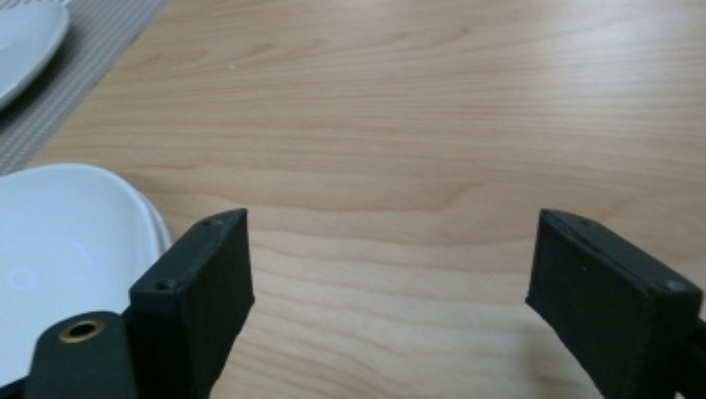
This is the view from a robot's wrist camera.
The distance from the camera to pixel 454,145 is 0.170 meters.
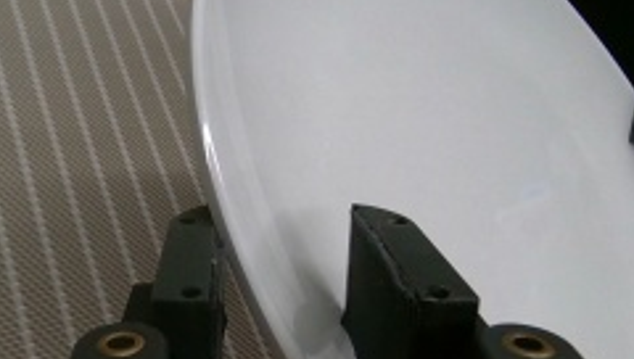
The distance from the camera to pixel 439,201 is 0.174 meters.
